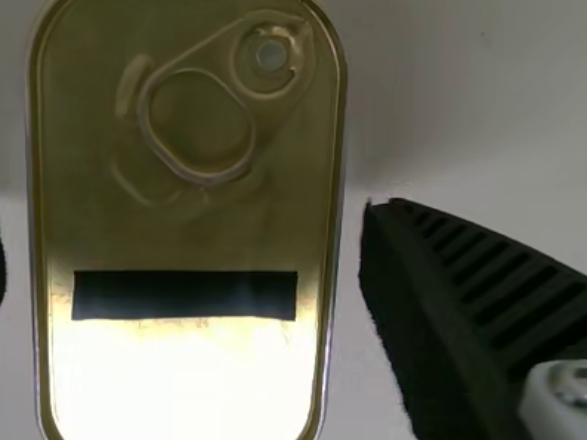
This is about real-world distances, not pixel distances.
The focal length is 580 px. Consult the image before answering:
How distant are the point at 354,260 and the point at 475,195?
0.037 m

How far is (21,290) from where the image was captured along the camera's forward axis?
0.153 meters

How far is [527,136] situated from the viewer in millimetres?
160

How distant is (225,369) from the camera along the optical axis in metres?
0.117

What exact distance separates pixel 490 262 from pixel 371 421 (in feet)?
0.329

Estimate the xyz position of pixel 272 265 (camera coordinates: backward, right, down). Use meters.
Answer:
(-0.113, -0.004, 0.009)

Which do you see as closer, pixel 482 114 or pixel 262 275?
pixel 262 275

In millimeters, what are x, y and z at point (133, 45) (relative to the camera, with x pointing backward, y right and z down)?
(-97, -28, -31)

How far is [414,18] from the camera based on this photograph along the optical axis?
0.146 m

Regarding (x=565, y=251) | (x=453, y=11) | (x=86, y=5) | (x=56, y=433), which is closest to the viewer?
(x=86, y=5)

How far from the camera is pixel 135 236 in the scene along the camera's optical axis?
107 millimetres

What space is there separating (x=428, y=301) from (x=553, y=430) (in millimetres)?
28

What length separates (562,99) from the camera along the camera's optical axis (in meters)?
0.158

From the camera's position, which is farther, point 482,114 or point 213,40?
point 482,114

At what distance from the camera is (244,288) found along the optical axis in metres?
0.113

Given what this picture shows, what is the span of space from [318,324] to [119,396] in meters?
0.042

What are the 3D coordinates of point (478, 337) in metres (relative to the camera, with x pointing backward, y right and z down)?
(-0.080, 0.024, 0.015)

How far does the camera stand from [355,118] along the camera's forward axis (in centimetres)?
15.2

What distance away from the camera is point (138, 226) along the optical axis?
0.107 m

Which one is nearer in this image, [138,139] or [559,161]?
[138,139]

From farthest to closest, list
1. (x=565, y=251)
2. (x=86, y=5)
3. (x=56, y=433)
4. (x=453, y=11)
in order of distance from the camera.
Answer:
(x=565, y=251) > (x=453, y=11) > (x=56, y=433) > (x=86, y=5)

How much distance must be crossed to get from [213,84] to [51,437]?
78mm

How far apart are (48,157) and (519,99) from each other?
0.390 ft
